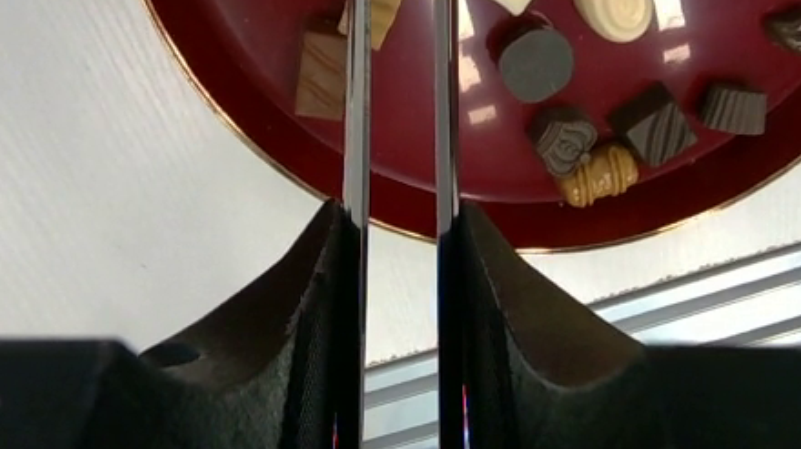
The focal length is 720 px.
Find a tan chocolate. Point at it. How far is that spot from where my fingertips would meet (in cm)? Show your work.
Where the fingertips would meet: at (400, 220), depth ≈ 14.9 cm
Tan chocolate: at (607, 173), depth ≈ 28.6 cm
Ahead = object depth - fingertip depth = 28.6 - 14.9 = 13.7 cm
Right of the fingertips ≈ 7.9 cm
Down from the fingertips ≈ -0.2 cm
Total distance = sqrt(ahead^2 + right^2 + down^2) = sqrt(13.7^2 + 7.9^2 + (-0.2)^2) = 15.8 cm
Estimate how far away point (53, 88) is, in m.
0.27
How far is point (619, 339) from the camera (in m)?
0.08
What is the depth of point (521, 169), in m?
0.30
